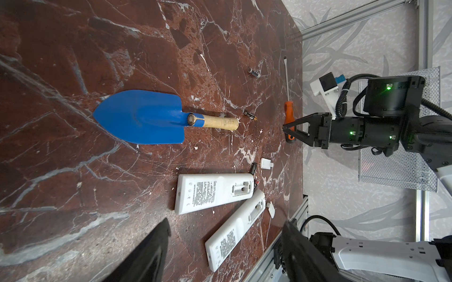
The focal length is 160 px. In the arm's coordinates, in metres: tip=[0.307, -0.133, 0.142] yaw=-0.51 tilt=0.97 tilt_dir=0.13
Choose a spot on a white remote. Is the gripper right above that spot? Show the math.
White remote: at (204, 191)
Going straight down, the gripper lands at: (133, 192)
Offset right in the picture ≈ 0.092 m
Offset up in the picture ≈ -0.014 m
Picture right, in the arm's axes = (cos(yaw), sin(yaw)) = (cos(-0.51), sin(-0.51)) = (0.873, -0.488)
Picture up, in the arm's axes = (-sin(yaw), cos(yaw)) = (0.488, 0.873)
Move = offset right × picture right + offset up × picture up = 0.092 × (0.873, -0.488) + (-0.014) × (0.488, 0.873) = (0.073, -0.057) m
Goal = tip + move = (0.307, -0.133) + (0.073, -0.057) = (0.380, -0.190) m
Distance to move = √(0.073² + (-0.057)²) = 0.093 m
Lined up (within 0.02 m)? 0.093 ≥ 0.02, so no
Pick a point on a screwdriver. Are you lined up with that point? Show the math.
Screwdriver: at (289, 104)
Going straight down, the gripper lands at: (133, 192)
Offset right in the picture ≈ 0.332 m
Offset up in the picture ≈ 0.150 m
Picture right, in the arm's axes = (cos(yaw), sin(yaw)) = (cos(-0.51), sin(-0.51)) = (0.873, -0.488)
Picture up, in the arm's axes = (-sin(yaw), cos(yaw)) = (0.488, 0.873)
Move = offset right × picture right + offset up × picture up = 0.332 × (0.873, -0.488) + 0.150 × (0.488, 0.873) = (0.363, -0.031) m
Goal = tip + move = (0.307, -0.133) + (0.363, -0.031) = (0.670, -0.164) m
Distance to move = √(0.363² + (-0.031)²) = 0.364 m
Lined up (within 0.02 m)? 0.364 ≥ 0.02, so no
